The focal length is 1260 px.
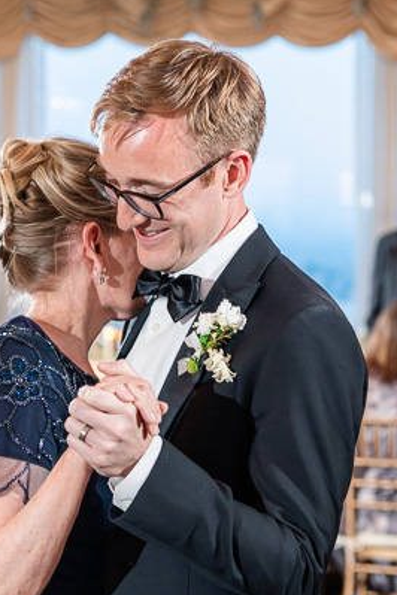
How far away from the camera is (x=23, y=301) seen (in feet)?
6.42

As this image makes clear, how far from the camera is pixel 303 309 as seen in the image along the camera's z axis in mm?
1541

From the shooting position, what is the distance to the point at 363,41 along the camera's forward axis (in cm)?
981

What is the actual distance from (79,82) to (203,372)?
350 inches

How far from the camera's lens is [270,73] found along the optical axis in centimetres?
1035

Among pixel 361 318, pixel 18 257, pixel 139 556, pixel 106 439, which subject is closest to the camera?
pixel 106 439

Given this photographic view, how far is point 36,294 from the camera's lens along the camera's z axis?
188cm

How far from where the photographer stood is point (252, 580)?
1.41 meters

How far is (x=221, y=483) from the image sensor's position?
4.75ft

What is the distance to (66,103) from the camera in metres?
10.2

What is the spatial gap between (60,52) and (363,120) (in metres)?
2.52

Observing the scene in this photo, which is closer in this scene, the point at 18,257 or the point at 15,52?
the point at 18,257

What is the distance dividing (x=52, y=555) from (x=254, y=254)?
470 mm

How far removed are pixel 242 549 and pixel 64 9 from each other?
8.57 meters

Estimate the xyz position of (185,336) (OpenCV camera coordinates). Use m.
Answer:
(-0.02, 0.05, 1.66)

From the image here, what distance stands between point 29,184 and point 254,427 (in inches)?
20.9

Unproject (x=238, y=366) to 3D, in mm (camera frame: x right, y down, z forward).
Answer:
(48, 84, 1536)

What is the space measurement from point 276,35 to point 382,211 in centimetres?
154

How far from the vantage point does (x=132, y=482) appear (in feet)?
4.48

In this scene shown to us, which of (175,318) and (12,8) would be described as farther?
(12,8)

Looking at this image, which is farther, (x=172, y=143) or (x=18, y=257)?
(x=18, y=257)

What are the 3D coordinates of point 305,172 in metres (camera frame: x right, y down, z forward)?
(0.87, -1.02, 10.31)

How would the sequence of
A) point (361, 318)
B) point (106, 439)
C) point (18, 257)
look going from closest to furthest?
point (106, 439)
point (18, 257)
point (361, 318)
